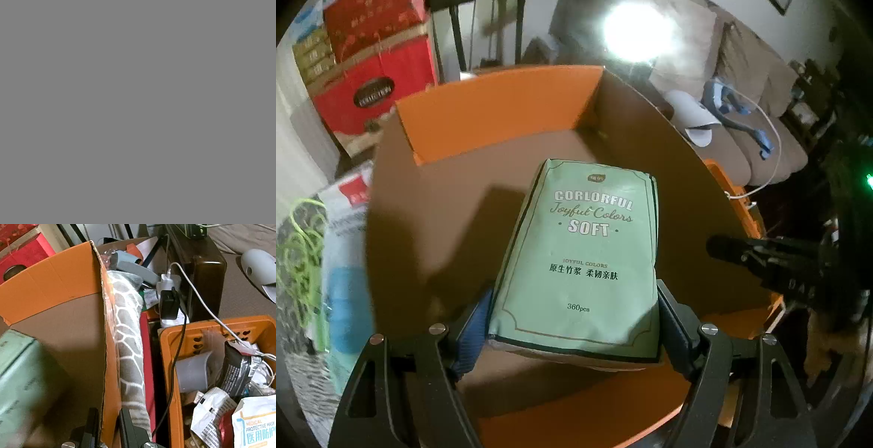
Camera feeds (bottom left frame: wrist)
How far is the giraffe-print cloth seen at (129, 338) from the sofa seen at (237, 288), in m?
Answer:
about 0.451 m
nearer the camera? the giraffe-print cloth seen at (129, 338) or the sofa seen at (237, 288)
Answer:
the giraffe-print cloth
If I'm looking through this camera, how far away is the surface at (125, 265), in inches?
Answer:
about 22.0 in
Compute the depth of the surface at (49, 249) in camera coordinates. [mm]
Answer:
about 548 mm
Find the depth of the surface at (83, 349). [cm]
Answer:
about 22.8 cm
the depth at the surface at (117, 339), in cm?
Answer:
about 22.0 cm
